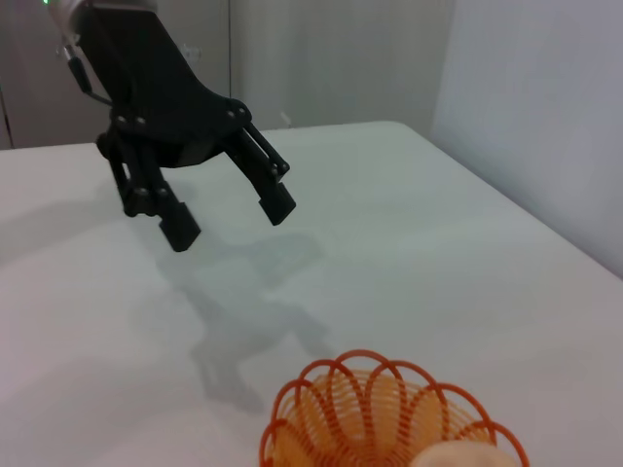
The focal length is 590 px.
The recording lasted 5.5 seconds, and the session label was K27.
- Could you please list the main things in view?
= In view are a robotic gripper, a basket with a pale rounded object at its edge, and a smooth table surface.
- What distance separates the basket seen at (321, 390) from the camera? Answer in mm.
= 342
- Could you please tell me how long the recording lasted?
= The recording lasted 5.5 seconds.
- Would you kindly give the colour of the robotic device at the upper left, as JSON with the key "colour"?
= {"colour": "black"}
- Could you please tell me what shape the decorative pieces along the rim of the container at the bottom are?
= They are curved, overlapping loops.
